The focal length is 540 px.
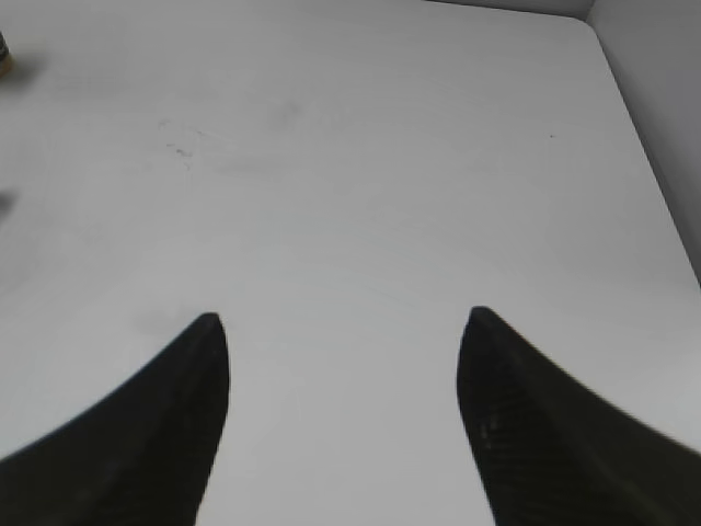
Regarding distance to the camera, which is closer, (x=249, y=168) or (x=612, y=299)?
(x=612, y=299)

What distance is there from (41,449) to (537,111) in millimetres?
517

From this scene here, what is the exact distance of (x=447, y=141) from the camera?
0.477 m

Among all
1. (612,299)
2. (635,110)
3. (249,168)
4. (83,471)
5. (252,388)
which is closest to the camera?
(83,471)

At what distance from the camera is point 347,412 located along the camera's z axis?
32.3 cm

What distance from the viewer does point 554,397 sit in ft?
0.276

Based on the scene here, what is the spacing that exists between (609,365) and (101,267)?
346 mm

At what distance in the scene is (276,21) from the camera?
0.564m

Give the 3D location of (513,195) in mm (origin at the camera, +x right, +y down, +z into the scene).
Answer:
(132, -39, 444)

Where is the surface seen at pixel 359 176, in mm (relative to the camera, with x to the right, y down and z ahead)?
(6, -54, 441)

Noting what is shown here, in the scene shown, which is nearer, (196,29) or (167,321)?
(167,321)

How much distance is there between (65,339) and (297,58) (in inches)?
13.10

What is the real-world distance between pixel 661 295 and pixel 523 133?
0.182 metres

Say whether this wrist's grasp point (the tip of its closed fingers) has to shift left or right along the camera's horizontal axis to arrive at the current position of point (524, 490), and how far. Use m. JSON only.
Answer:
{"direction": "right", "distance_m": 0.029}

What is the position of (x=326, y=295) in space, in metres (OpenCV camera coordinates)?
(-0.018, 0.036, 0.370)

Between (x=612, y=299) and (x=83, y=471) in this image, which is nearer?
(x=83, y=471)

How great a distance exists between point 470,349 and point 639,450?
0.045 m

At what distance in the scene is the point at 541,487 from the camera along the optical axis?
80mm

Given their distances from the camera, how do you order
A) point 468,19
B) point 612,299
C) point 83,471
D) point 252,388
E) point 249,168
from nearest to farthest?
point 83,471 < point 252,388 < point 612,299 < point 249,168 < point 468,19

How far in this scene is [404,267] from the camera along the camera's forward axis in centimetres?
39.0

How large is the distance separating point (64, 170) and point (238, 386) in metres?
0.226

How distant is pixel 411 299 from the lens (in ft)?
1.228

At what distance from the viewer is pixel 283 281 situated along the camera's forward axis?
1.225 feet

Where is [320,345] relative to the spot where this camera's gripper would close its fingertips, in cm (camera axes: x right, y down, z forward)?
(-2.0, 4.1, 22.6)

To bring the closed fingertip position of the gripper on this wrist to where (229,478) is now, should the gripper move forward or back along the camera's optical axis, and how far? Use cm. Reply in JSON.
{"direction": "forward", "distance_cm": 17.4}

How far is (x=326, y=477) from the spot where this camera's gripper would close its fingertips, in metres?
0.207

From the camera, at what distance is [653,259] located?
41.7cm
